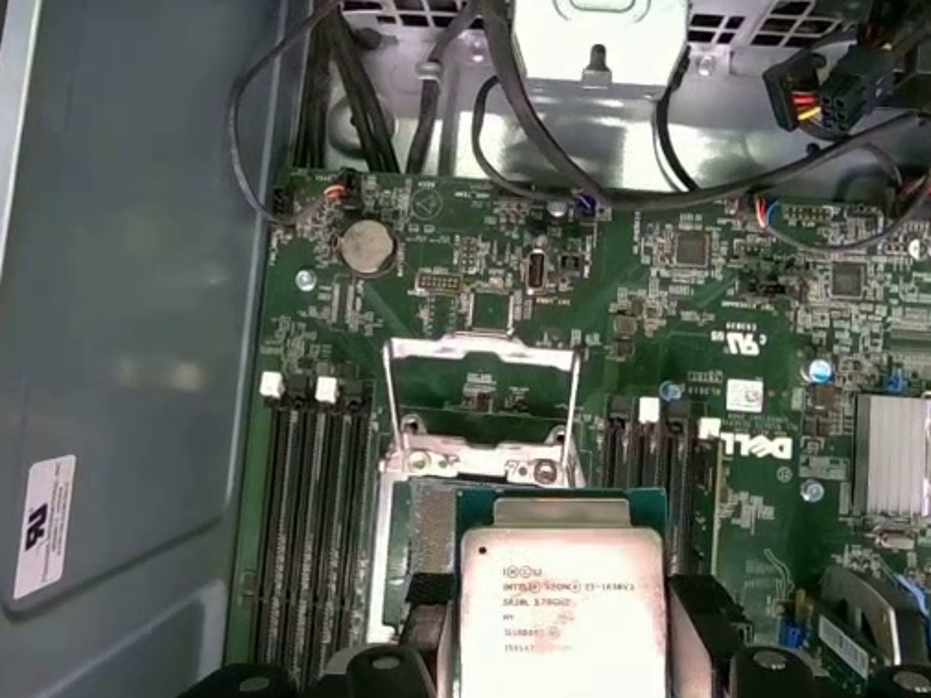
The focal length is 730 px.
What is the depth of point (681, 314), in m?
0.274
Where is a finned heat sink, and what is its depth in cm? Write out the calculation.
Pixel: (924, 459)
Edges: (923, 517), (928, 399)
Apparent size = sqrt((928 - 923)^2 + (517 - 399)^2) = 118 px
Actual size: about 4.1 cm
Depth = focal length * actual size / apparent size = 730 * 4.1 / 118 = 25.4 cm
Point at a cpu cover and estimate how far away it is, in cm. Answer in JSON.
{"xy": [482, 363], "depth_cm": 27.5}
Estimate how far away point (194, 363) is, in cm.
23.6
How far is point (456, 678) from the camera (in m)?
0.141
